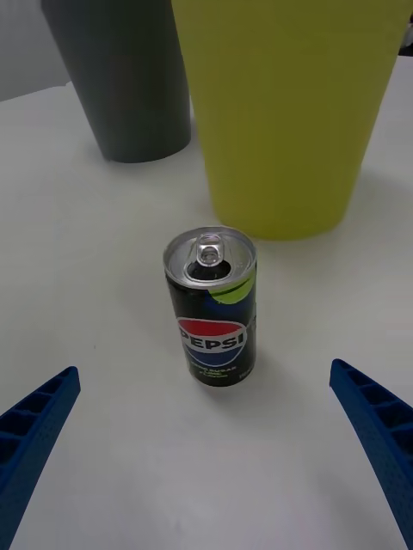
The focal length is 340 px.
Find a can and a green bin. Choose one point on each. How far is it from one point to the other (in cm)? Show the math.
Can: at (211, 305), depth ≈ 17.8 cm
Green bin: at (280, 112), depth ≈ 25.4 cm
Difference across the image ≈ 15.0 cm
Depth difference = 25.4 - 17.8 = 7.6 cm
Total distance = sqrt(difference across the image^2 + depth difference^2) = sqrt(15.0^2 + 7.6^2) = 16.8 cm
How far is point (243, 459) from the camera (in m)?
0.203
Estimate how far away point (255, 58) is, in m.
0.230
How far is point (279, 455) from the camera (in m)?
0.204
